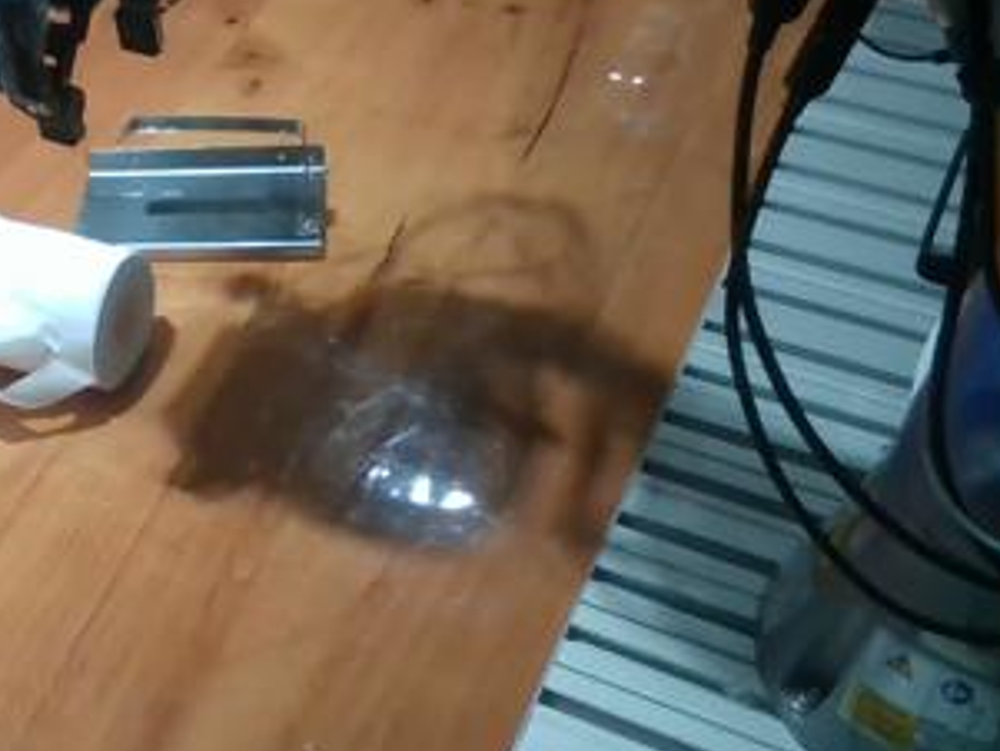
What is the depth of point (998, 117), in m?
0.510
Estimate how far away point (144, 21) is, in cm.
85.0
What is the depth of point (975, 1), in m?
0.513
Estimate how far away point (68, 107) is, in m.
0.791
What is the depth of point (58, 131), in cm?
79.7
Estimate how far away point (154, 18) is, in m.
0.845
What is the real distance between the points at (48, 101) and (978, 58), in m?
0.448
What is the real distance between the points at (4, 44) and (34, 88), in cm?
2.5
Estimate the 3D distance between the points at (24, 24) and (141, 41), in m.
0.140
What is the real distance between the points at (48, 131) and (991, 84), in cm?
46.7
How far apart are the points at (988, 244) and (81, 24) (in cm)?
44.3
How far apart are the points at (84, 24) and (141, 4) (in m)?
0.081
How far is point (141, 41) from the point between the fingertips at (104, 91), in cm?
4.3
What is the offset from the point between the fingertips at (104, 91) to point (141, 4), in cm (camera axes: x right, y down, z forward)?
2.0, -4.8, 0.2
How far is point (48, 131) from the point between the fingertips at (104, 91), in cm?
5.5
